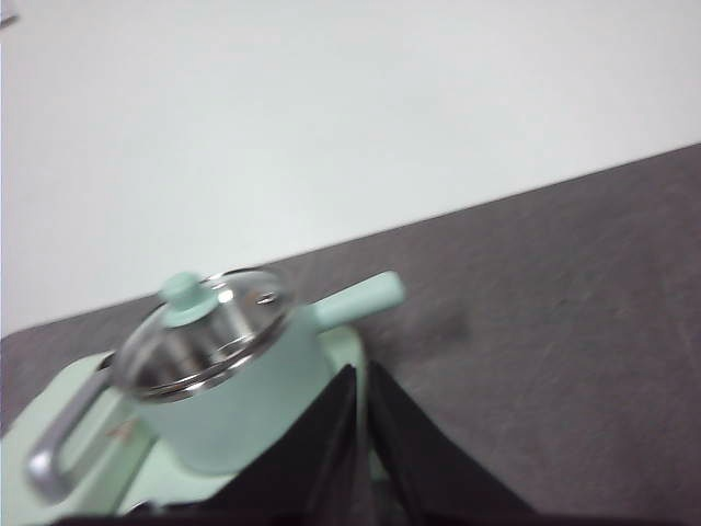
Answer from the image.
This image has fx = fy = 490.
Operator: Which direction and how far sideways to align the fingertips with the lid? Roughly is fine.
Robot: left 4 inches
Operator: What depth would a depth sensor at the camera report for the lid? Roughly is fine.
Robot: approx. 15 inches
